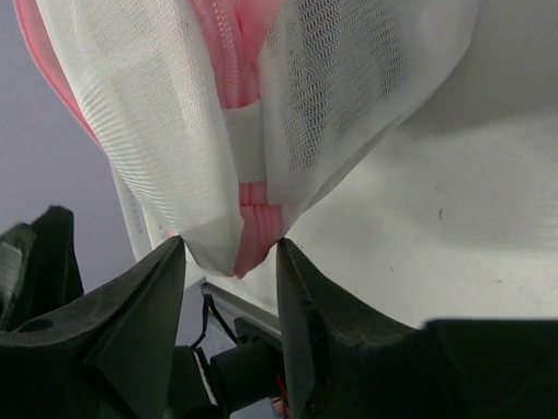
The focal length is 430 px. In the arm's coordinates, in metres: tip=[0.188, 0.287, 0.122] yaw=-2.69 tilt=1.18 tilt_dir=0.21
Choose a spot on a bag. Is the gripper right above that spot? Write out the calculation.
Bag: pixel (234, 67)
Going straight down, the gripper lands at: (229, 249)
Gap right in the image ≈ 0.000 m
Gap up in the image ≈ 0.064 m
Image right, in the arm's axes = (cos(yaw), sin(yaw)) = (cos(-2.69), sin(-2.69)) = (-0.900, -0.436)
Image up, in the arm's axes = (-sin(yaw), cos(yaw)) = (0.436, -0.900)
Move = gap right · image right + gap up · image up = 0.000 · (-0.900, -0.436) + 0.064 · (0.436, -0.900) = (0.028, -0.058) m
New position = tip + move = (0.188, 0.287) + (0.028, -0.058) = (0.216, 0.229) m
Distance to move = √(0.028² + (-0.058)²) = 0.064 m
Lined up (within 0.02 m)? 0.064 ≥ 0.02, so no
